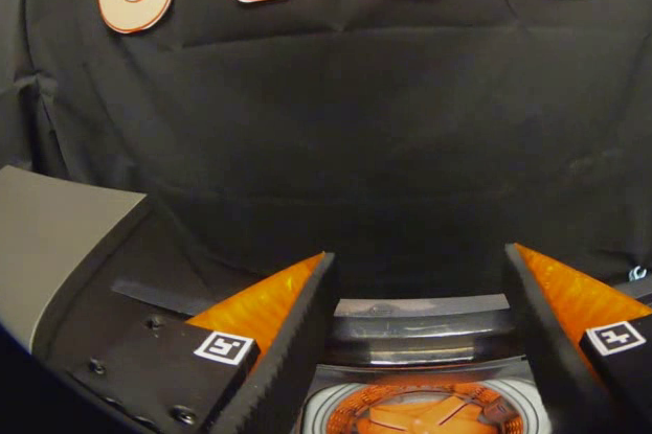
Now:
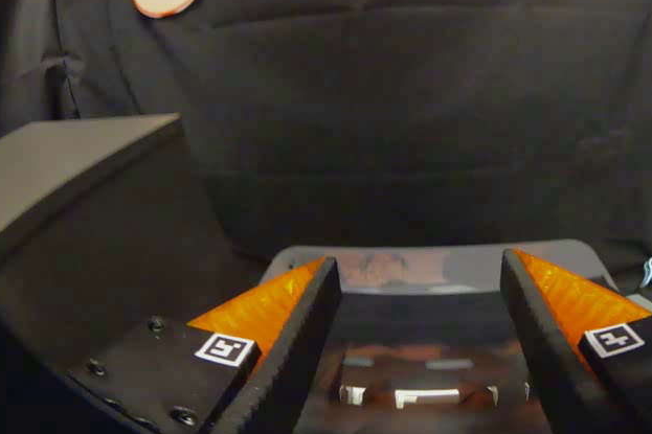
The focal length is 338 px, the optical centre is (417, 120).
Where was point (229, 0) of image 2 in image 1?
[199, 17]
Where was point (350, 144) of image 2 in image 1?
[332, 170]
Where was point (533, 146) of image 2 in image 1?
[522, 171]
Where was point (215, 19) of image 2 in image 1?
[184, 37]
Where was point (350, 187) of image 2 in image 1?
[333, 211]
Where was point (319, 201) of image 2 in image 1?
[303, 223]
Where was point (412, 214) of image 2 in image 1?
[398, 237]
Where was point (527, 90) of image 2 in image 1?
[519, 115]
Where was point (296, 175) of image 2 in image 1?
[278, 198]
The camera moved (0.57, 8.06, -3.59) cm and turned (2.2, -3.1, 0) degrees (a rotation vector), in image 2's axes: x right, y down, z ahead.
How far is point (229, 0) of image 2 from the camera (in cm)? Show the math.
In image 1: (199, 17)
Lens distortion: too large to triangulate
Estimated depth: about 57.9 cm
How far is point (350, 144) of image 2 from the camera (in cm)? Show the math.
In image 1: (332, 170)
Lens distortion: too large to triangulate
Estimated depth: about 68.3 cm
